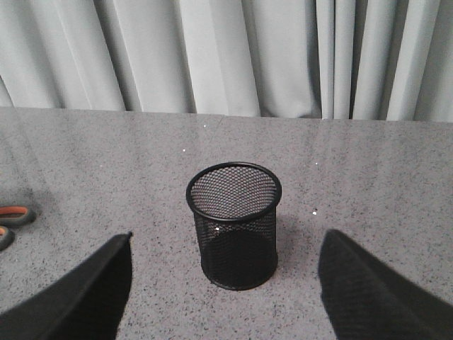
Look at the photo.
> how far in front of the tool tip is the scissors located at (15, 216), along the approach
31.1 cm.
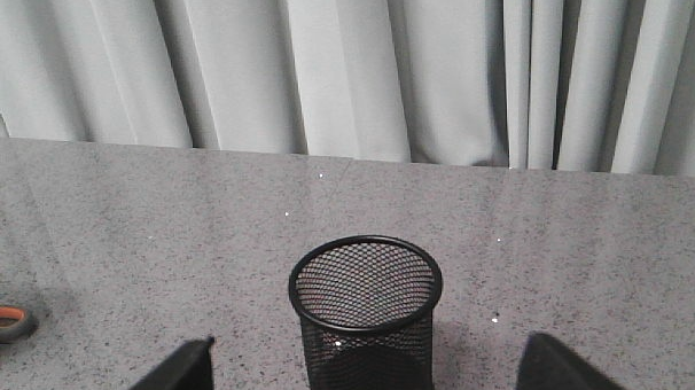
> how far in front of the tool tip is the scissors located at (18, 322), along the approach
28.6 cm.
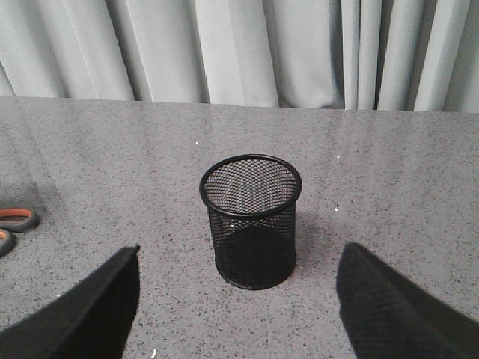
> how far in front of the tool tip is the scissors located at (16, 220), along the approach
29.8 cm.
